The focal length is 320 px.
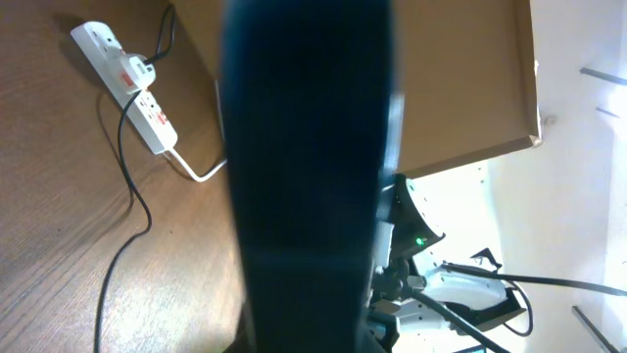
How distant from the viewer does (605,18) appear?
2.208 meters

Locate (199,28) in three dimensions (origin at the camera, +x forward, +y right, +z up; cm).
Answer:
(82.2, -29.9, 38.6)

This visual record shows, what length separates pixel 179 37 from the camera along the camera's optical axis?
758 mm

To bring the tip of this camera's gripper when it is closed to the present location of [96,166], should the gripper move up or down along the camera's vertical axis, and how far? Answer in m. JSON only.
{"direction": "up", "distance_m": 0.048}

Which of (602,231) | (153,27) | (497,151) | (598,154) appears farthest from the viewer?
(602,231)

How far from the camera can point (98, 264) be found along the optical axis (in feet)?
1.190

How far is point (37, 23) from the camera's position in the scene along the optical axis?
0.395m

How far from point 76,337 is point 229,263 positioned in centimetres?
32.9

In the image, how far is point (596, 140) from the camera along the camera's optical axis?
251.0 cm

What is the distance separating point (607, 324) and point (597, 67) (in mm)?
2514

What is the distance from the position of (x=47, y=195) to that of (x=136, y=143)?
17.4 cm

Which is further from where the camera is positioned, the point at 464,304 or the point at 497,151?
the point at 497,151

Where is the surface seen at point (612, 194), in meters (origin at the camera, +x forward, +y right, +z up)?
(2.647, 2.513, -0.144)

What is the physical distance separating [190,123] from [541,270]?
11.417ft

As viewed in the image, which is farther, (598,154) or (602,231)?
(602,231)

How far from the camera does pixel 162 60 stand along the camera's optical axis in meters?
0.649

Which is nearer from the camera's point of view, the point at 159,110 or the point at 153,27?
the point at 159,110

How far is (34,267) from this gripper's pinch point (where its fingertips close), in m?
0.339

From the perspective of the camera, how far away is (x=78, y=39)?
1.449ft

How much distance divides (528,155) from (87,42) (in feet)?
9.935

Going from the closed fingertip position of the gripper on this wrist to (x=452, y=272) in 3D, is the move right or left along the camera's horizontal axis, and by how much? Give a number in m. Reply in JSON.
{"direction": "right", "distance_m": 0.165}

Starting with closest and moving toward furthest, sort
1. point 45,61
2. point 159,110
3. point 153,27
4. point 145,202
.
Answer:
point 45,61
point 145,202
point 159,110
point 153,27

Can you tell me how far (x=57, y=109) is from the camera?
1.245ft

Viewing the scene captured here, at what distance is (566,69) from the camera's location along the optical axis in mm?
2356

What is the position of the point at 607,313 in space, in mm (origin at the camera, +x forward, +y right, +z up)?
(3084, 2873, -1327)

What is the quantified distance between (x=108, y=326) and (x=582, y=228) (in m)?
3.580

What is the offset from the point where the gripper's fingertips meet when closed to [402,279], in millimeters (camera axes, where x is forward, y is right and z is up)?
(222, 89, -68)
